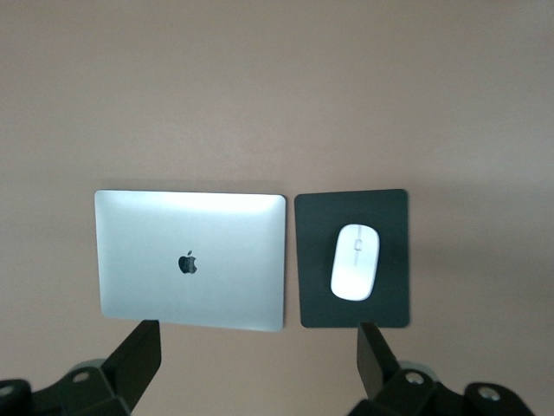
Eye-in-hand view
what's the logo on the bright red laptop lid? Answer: the laptop lid is actually silver, and it has a dark apple logo on it.
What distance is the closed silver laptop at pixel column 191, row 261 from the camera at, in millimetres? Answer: ~522 mm
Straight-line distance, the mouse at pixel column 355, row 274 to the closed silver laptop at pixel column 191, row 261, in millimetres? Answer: ~249 mm
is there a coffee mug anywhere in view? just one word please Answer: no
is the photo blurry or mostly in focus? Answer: it's mostly in focus, with fairly clear edges on things.
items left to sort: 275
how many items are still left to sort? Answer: 275 items
